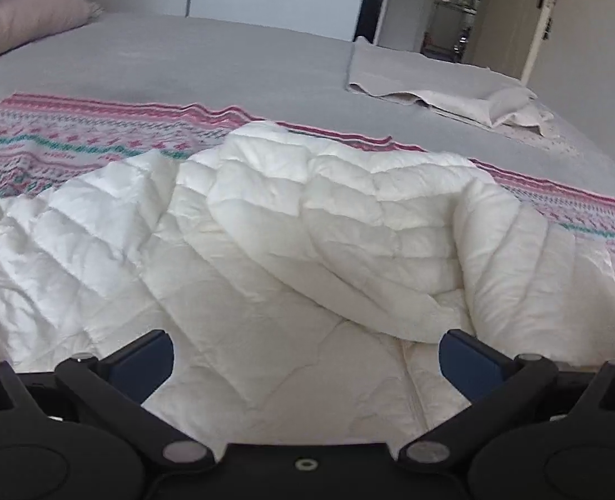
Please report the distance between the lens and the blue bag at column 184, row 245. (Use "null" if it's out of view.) null
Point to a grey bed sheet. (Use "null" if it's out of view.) column 214, row 60
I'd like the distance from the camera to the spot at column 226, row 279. 25.7 centimeters
